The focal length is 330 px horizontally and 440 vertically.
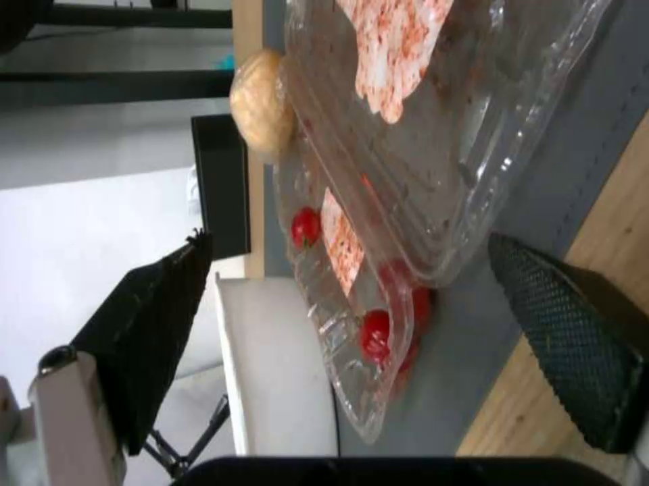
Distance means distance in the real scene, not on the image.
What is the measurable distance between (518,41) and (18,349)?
3.492ft

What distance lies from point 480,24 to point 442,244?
0.223 feet

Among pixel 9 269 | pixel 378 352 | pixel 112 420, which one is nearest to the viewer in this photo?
pixel 112 420

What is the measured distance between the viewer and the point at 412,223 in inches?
6.44

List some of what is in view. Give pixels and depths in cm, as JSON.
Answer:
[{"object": "tray", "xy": [419, 135], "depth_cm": 15.8}]

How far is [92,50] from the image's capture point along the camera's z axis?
3.111 ft

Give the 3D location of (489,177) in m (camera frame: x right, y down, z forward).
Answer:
(0.064, -0.019, 0.128)

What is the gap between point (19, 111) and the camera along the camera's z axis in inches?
29.43

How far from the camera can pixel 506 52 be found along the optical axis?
11.5 cm

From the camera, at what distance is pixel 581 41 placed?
0.095m

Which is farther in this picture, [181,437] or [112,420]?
[181,437]

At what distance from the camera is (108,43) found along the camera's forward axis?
1.003m

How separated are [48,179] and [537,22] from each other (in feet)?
2.724

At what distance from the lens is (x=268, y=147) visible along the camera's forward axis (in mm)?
328

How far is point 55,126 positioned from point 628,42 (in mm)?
973

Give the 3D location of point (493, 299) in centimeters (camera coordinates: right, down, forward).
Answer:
(6.9, 1.8, 13.4)

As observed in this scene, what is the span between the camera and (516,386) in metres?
0.129
